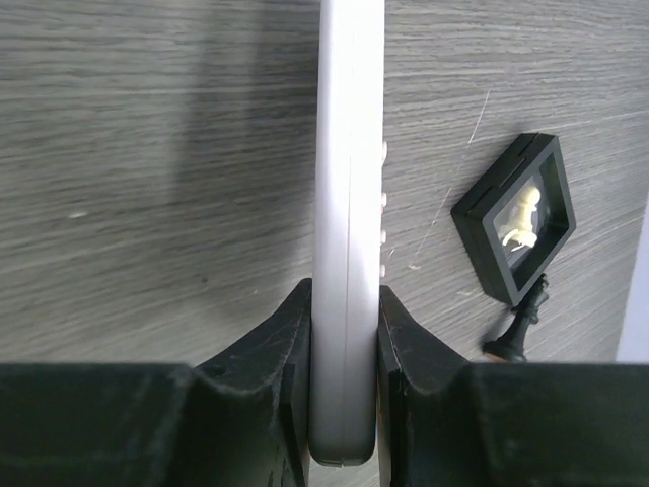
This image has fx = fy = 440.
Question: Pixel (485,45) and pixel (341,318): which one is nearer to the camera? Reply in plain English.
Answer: Going with pixel (341,318).

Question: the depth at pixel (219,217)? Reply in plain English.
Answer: About 154 millimetres.

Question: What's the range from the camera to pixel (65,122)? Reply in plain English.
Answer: It's roughly 124 millimetres from the lens.

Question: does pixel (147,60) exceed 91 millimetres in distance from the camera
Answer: yes

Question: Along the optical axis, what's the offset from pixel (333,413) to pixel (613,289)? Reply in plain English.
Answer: My estimate is 261 millimetres.

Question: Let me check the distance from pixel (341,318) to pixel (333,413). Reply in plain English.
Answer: 23 millimetres or so.

